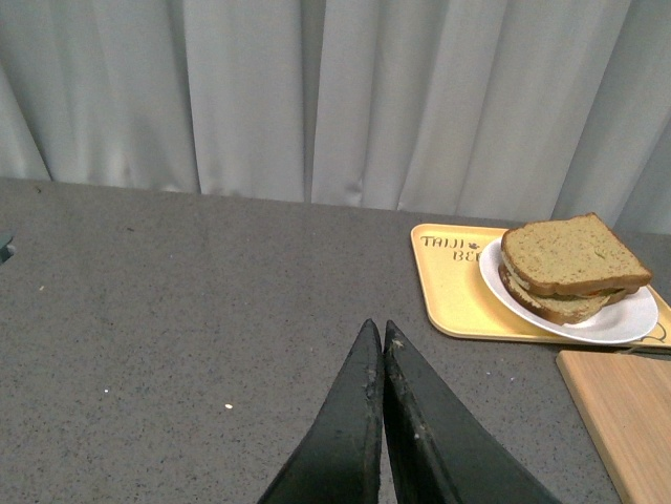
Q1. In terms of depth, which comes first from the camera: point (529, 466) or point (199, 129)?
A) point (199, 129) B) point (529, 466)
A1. B)

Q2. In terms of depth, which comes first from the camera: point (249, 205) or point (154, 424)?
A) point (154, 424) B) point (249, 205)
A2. A)

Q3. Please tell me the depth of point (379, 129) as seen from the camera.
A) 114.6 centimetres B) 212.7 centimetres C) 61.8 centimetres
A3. C)

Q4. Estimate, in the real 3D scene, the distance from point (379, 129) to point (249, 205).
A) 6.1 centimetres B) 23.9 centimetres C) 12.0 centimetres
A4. B)

